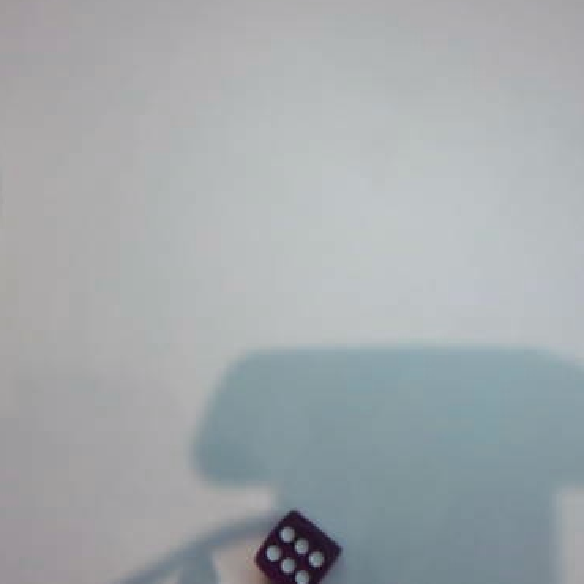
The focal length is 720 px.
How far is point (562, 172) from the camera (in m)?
0.160
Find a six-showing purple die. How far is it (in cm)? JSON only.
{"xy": [295, 554], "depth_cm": 12.7}
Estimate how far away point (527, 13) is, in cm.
17.2
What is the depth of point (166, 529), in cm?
14.2
